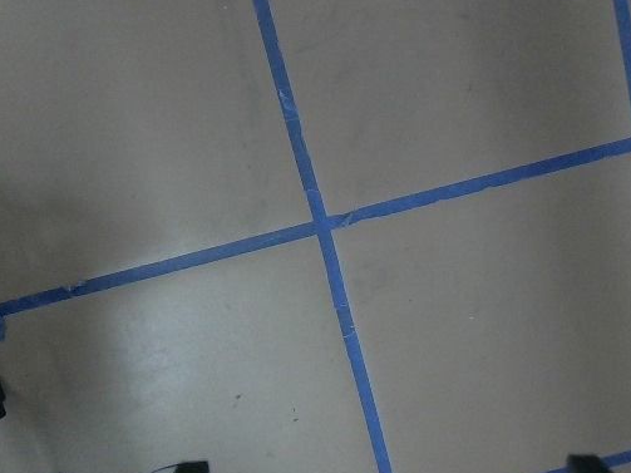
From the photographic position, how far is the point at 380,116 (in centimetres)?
40.8

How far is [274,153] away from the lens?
1.354 ft

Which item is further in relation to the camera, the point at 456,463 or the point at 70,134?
the point at 456,463

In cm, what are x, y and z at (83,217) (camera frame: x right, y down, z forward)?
(-16.4, -1.3, 42.0)

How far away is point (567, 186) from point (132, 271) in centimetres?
32.2

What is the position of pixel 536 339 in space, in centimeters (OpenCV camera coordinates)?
(16.8, 7.8, 43.2)

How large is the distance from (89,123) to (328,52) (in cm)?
17.1

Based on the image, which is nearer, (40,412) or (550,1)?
(550,1)

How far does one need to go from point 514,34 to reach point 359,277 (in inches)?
7.97

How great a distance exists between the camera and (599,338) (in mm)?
432

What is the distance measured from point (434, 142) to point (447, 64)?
0.176ft

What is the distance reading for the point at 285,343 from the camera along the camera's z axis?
0.433m

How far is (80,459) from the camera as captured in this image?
17.63 inches

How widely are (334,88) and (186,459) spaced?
0.986 feet

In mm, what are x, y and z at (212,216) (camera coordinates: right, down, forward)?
(-73, -14, 420)

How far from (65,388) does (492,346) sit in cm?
32.2

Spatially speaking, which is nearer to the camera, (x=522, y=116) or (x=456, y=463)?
(x=522, y=116)

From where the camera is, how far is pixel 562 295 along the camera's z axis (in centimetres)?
42.7

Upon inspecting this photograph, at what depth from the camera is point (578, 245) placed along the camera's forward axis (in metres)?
0.421

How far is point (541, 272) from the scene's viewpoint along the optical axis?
0.424m

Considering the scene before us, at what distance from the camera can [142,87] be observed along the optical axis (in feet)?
1.334
